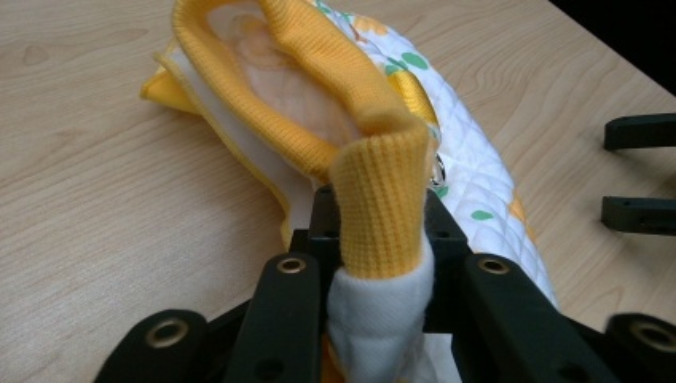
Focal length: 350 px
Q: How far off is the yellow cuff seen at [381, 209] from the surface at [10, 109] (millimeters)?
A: 198mm
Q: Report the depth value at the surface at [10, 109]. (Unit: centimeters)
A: 16.5cm
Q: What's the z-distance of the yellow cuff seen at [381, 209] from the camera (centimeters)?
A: 6.5cm
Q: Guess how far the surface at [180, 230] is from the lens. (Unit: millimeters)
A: 155mm
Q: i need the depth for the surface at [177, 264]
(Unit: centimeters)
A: 14.8cm
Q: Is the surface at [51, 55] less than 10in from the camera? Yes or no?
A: yes
